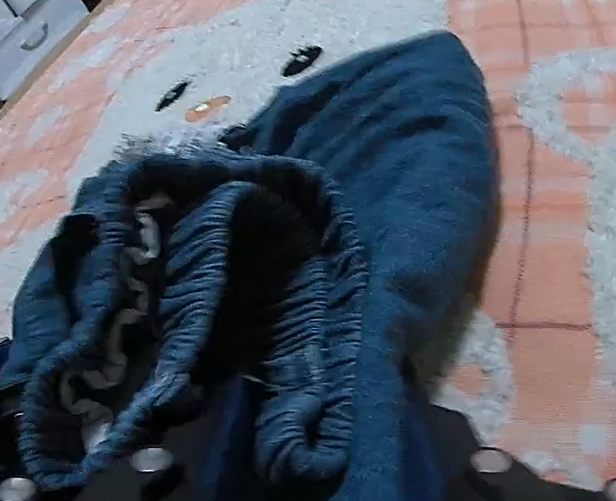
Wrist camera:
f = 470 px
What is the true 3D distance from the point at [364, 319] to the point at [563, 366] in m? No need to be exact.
0.05 metres
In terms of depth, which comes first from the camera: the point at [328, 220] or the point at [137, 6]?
the point at [328, 220]
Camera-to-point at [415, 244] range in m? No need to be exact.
0.12 metres
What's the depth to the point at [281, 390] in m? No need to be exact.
0.11 metres
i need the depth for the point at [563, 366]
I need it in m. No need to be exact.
0.10 metres
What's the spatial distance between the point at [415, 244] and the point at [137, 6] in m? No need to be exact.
0.68 metres
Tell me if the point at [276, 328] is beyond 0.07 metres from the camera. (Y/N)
Y
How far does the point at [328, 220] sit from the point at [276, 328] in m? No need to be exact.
0.03 metres
